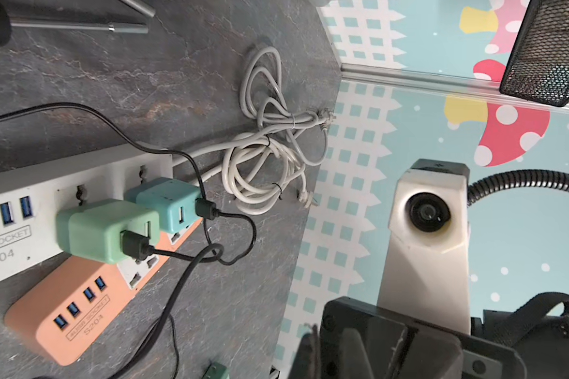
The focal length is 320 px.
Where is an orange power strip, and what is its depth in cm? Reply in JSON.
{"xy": [61, 316], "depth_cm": 22.4}
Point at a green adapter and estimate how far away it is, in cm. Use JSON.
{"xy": [90, 225], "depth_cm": 19.7}
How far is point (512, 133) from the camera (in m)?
0.76
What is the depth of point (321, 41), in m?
0.66
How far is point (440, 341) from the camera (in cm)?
15.0
